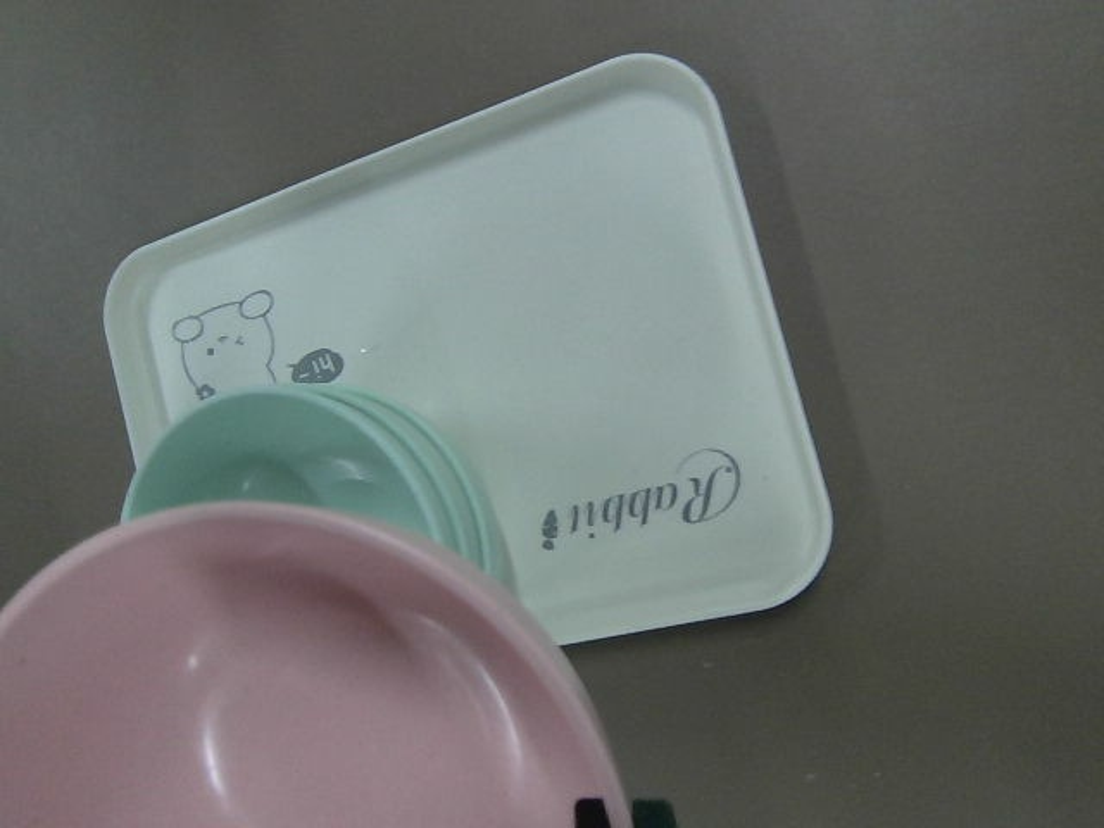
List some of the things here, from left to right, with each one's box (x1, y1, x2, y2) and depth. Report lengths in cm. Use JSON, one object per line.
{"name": "white rectangular tray", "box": [105, 55, 831, 643], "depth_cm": 32.9}
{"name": "green bowl", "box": [122, 386, 457, 549], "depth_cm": 32.6}

